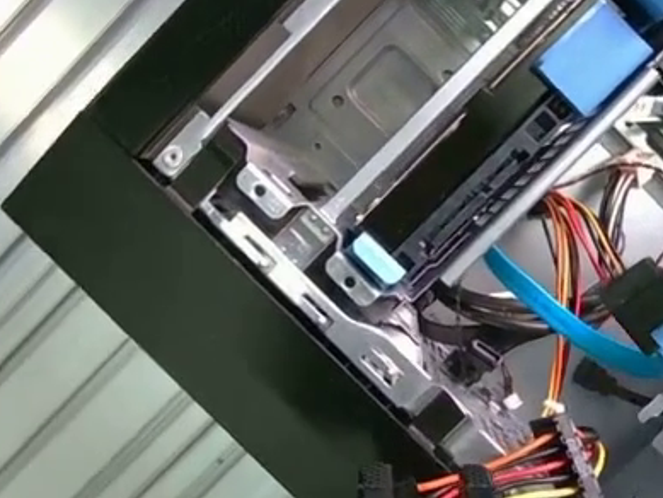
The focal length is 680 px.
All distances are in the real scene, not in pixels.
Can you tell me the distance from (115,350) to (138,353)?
1.3 cm

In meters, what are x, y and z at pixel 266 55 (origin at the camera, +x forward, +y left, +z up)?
(0.180, 0.017, 0.052)

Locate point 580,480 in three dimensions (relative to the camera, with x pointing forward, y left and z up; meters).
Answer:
(0.176, -0.066, -0.062)

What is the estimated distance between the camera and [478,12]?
1.054 ft

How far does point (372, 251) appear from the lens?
187 mm

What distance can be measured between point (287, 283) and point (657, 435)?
199 millimetres

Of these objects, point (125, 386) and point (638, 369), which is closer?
point (638, 369)

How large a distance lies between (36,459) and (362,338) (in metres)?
0.275

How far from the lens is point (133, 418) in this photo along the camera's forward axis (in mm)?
373

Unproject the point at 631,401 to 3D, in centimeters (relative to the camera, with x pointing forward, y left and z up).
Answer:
(33.2, -15.2, -7.8)

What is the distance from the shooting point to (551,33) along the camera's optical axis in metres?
0.183

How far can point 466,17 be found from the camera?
330 millimetres

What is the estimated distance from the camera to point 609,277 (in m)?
0.261

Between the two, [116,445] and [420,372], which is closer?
[420,372]

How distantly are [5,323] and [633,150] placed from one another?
0.338m

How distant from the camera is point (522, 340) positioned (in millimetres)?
277

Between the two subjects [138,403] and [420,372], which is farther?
[138,403]

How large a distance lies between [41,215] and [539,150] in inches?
5.40

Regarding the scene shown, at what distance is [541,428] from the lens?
0.600 feet

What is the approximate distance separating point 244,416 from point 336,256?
0.050m

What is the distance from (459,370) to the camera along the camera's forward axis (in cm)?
28.8

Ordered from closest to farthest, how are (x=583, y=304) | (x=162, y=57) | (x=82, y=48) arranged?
(x=162, y=57)
(x=583, y=304)
(x=82, y=48)

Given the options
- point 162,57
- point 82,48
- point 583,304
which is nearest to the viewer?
point 162,57
